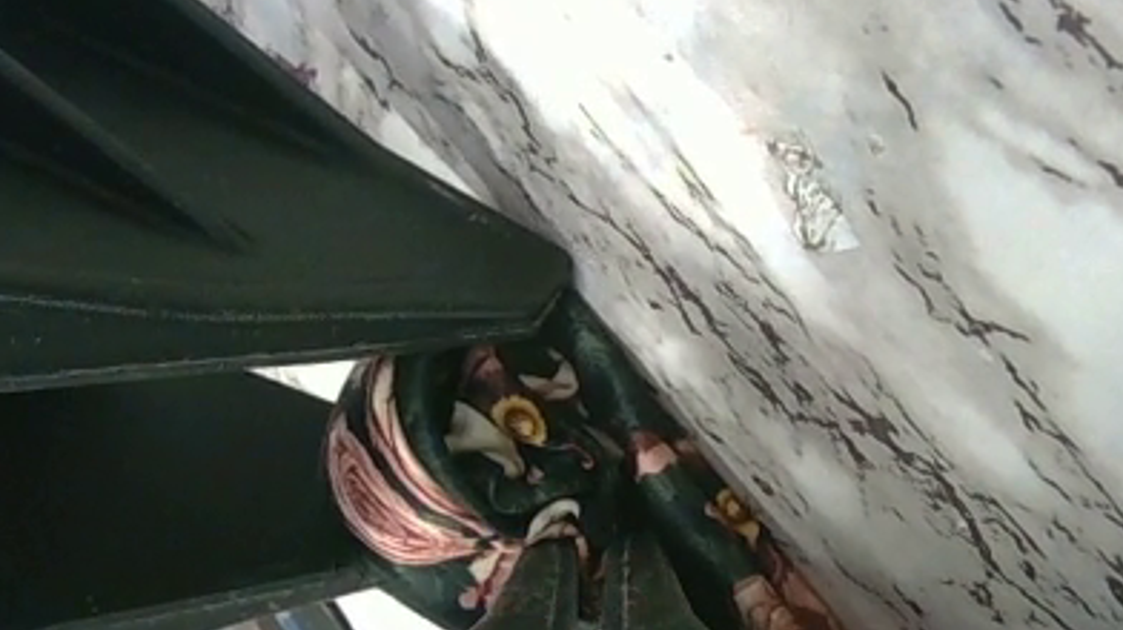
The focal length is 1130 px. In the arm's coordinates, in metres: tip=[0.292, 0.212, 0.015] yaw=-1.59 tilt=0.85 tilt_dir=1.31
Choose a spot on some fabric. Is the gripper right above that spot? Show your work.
Fabric: pixel (471, 453)
Where the gripper would land: (653, 514)
Gap right in the image ≈ -0.009 m
Gap up in the image ≈ 0.018 m
Image right, in the arm's axes = (cos(yaw), sin(yaw)) = (cos(-1.59), sin(-1.59)) = (-0.019, -1.000)
Image up, in the arm's axes = (-sin(yaw), cos(yaw)) = (1.000, -0.019)
Move = gap right × image right + gap up × image up = -0.009 × (-0.019, -1.000) + 0.018 × (1.000, -0.019) = (0.018, 0.009) m
Goal = tip + move = (0.292, 0.212) + (0.018, 0.009) = (0.310, 0.221) m
Distance to move = √(0.018² + 0.009²) = 0.02012 m
Lined up (within 0.02 m)? 0.02012 ≥ 0.02, so no
